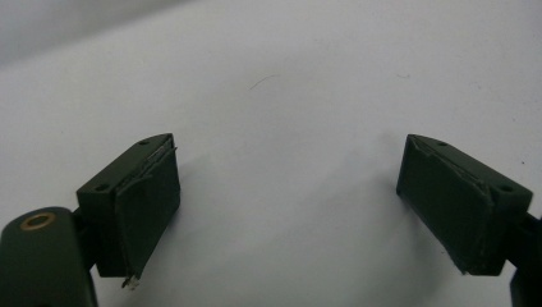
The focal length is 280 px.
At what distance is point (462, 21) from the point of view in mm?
144

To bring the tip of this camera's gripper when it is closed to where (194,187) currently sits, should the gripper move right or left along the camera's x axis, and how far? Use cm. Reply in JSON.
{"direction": "left", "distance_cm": 3.9}

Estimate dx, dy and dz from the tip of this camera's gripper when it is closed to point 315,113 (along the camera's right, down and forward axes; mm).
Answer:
(9, -19, 7)

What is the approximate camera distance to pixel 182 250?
95 mm

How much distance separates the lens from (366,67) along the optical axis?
13.0 cm

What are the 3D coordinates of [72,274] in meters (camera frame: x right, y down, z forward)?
(-0.033, 0.020, 0.046)

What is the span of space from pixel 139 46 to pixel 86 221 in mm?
103

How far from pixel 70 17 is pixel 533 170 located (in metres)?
0.223

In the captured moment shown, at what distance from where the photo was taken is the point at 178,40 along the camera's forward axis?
0.446 ft

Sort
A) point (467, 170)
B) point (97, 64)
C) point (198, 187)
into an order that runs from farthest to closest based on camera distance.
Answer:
1. point (97, 64)
2. point (198, 187)
3. point (467, 170)

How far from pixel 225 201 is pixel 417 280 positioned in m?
0.071

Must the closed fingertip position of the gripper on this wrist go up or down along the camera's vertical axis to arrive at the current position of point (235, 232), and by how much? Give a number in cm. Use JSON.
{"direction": "down", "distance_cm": 2.6}

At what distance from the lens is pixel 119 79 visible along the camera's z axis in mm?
125

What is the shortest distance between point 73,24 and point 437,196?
177mm

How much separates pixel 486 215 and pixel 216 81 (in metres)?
0.107

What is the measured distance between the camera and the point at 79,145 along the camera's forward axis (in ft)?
0.365

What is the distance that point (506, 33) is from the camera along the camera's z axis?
140 mm

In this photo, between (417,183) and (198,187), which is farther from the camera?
(198,187)

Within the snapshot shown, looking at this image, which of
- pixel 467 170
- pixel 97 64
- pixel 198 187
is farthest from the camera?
pixel 97 64

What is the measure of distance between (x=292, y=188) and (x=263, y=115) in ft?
0.111

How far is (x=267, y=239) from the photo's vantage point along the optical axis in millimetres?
97

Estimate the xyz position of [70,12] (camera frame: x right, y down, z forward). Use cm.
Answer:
(-10.4, -7.4, 14.3)

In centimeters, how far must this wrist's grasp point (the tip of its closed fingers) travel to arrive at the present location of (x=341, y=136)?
2.2

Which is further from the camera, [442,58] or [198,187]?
[442,58]

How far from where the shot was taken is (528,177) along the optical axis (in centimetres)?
10.7

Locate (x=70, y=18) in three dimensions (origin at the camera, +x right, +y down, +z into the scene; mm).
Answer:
(-103, -70, 141)
